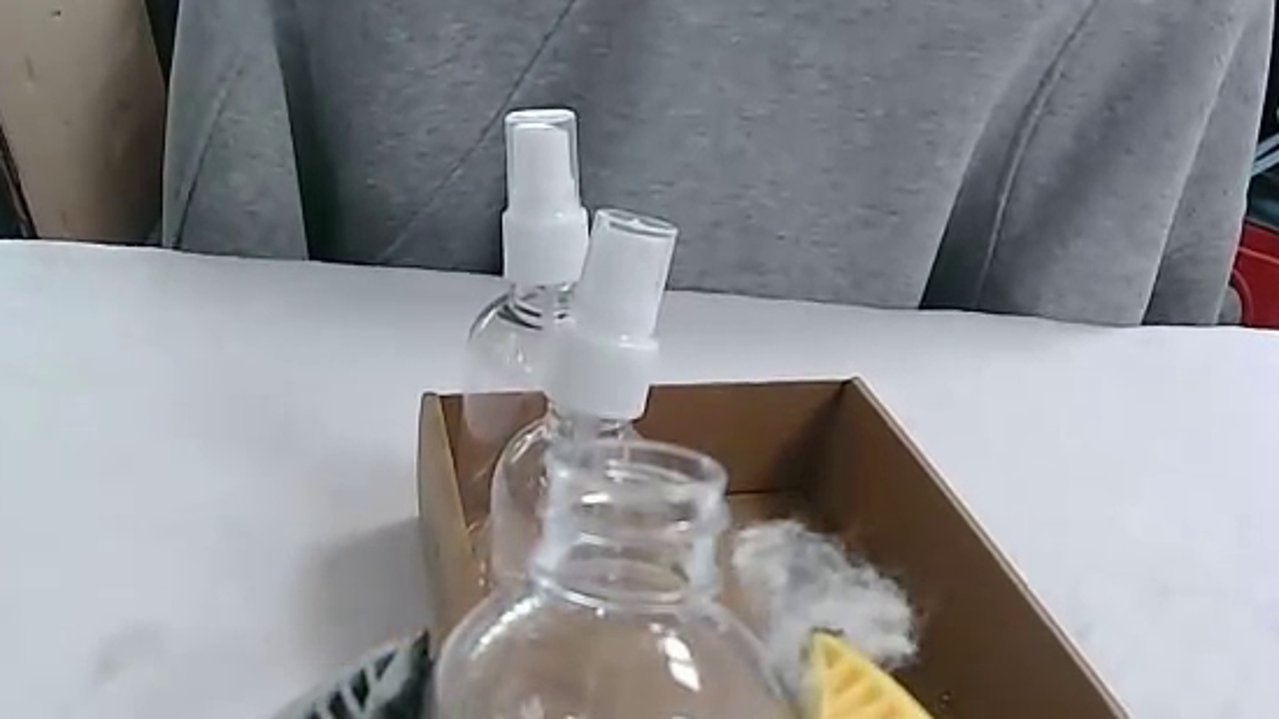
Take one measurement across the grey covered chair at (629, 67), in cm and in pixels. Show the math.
True size ≈ 51.2 cm
Opposite edges: (178, 32), (1258, 116)
Size in the image = √((1258 − 178)² + (116 − 32)²) = 1083 px
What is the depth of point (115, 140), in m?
1.43
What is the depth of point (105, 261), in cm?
48.0
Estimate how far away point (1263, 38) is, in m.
0.48
